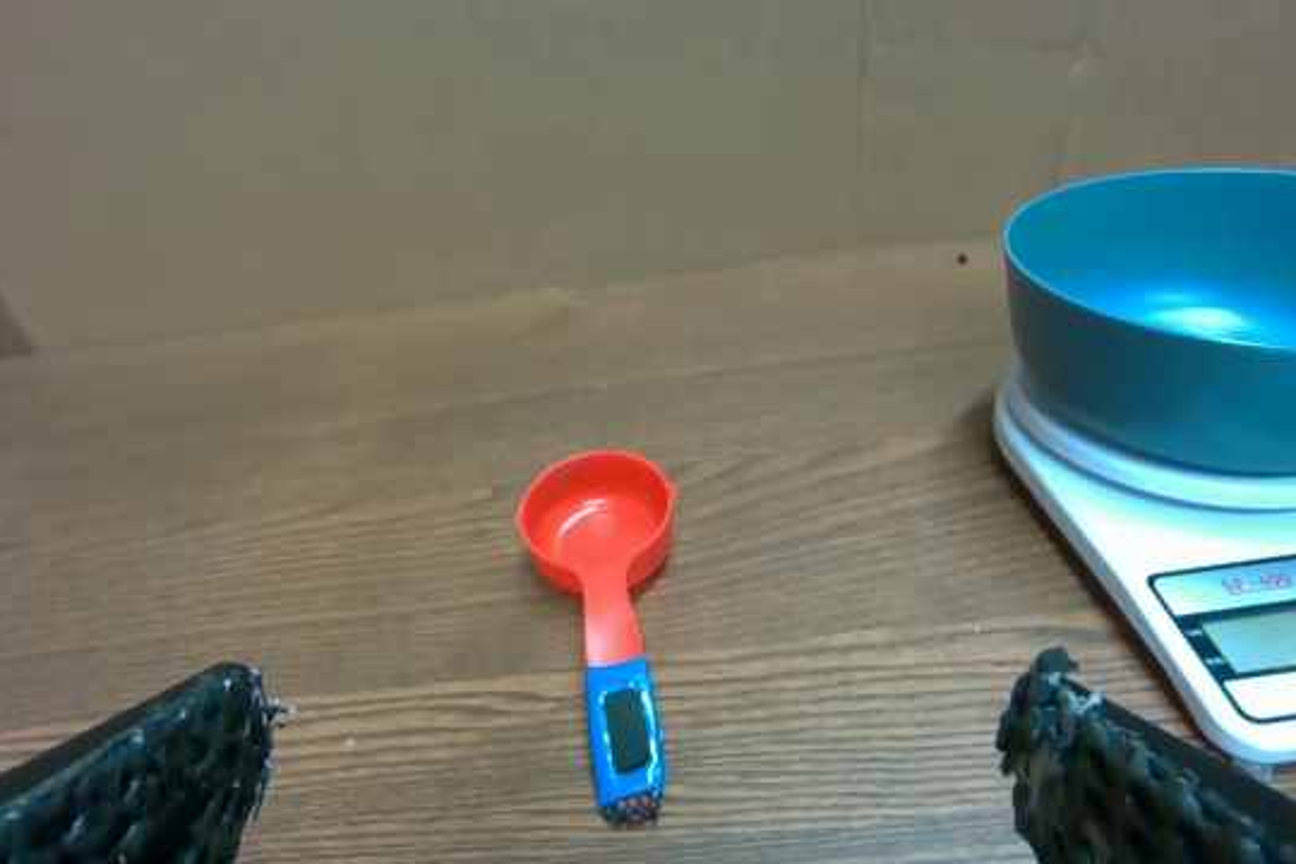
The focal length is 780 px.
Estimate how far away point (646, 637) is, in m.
0.30
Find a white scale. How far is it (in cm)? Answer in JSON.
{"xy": [1251, 567], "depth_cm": 26.4}
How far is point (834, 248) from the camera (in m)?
0.59
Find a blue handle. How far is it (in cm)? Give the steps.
Pixel: (622, 692)
Edges: (618, 665), (635, 815)
Apparent span = sqrt((635 - 618)**2 + (815 - 665)**2) = 151 px
Real span ~ 4.7 cm
Depth = focal length * real span / apparent span = 780 * 4.7 / 151 = 24.3 cm
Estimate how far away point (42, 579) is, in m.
0.37
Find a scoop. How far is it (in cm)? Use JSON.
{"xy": [594, 512], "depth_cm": 34.1}
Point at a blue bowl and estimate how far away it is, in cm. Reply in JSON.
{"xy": [1213, 279], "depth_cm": 35.7}
